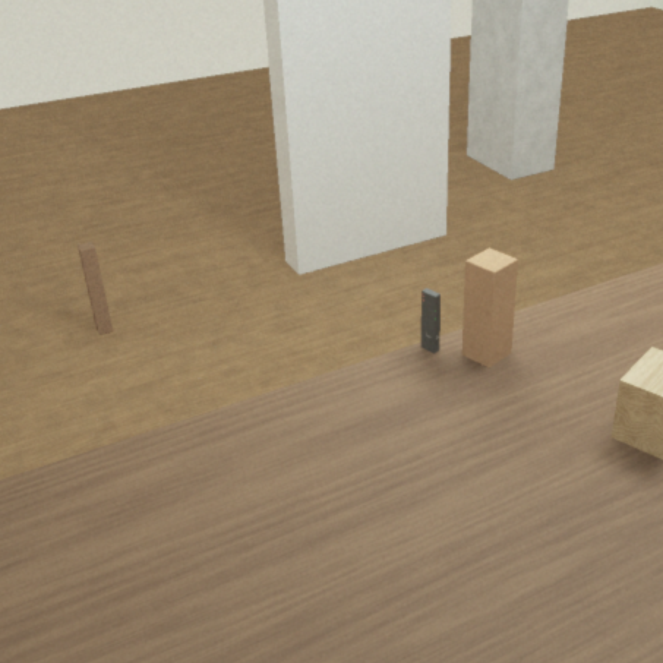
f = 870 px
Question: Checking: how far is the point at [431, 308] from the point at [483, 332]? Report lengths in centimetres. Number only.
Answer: 6.6

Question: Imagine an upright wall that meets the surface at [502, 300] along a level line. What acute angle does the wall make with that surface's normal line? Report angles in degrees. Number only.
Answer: 90

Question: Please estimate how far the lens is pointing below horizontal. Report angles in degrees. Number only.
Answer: 32

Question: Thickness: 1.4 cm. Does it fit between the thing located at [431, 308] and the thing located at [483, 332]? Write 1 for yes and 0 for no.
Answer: 1

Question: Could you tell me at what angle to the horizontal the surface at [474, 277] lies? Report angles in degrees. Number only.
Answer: 90

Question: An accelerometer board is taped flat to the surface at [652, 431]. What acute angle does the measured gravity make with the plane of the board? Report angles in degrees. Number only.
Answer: 0

